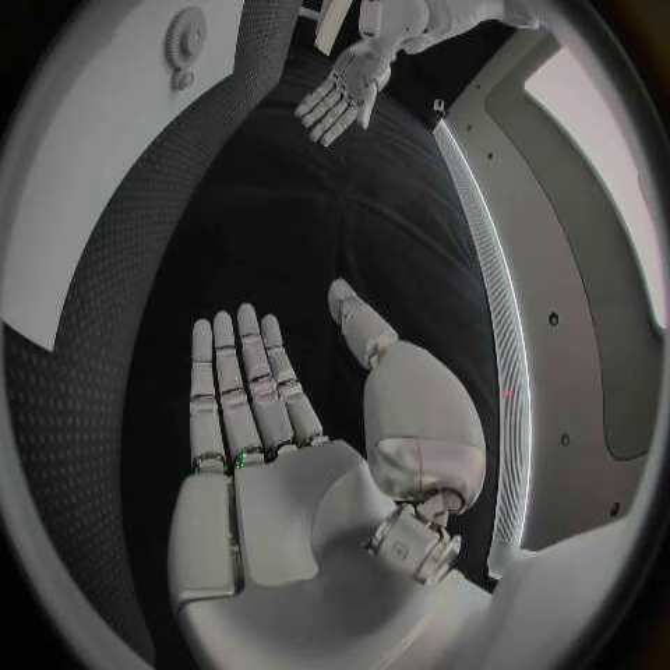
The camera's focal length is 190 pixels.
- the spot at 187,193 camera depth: 8.0 inches
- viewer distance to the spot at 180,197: 7.5 inches
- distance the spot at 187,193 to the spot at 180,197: 0.7 inches
